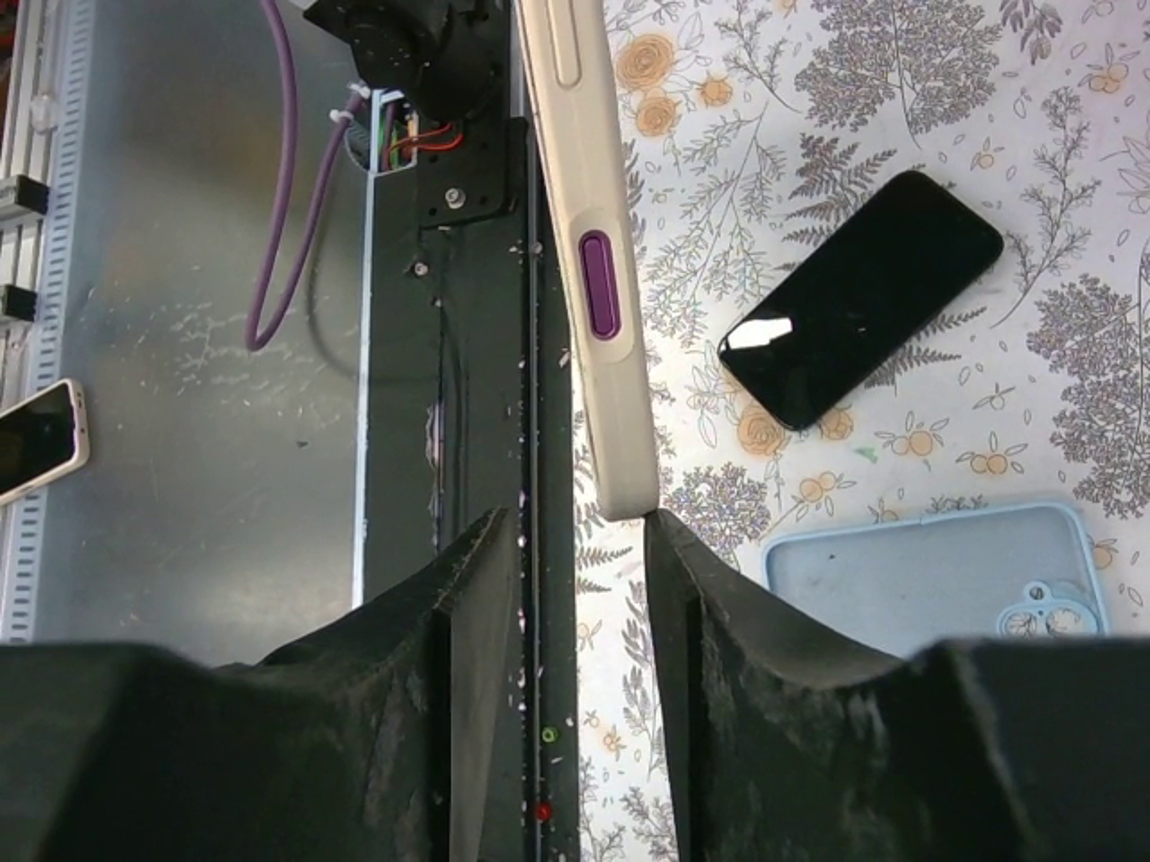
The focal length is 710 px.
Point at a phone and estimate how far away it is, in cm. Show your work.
Location: (911, 250)
Edge pixels: (755, 397), (960, 203)
Size in the image = √((960 − 755)² + (397 − 203)²) = 282 px
True size ≈ 14.7 cm
Depth = focal length × true size ÷ size in the image = 710 × 14.7 ÷ 282 = 37.0 cm
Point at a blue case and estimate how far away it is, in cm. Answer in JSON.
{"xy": [1008, 573], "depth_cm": 34.2}
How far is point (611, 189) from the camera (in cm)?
11.4
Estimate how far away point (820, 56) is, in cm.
41.4
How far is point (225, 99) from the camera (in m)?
0.596
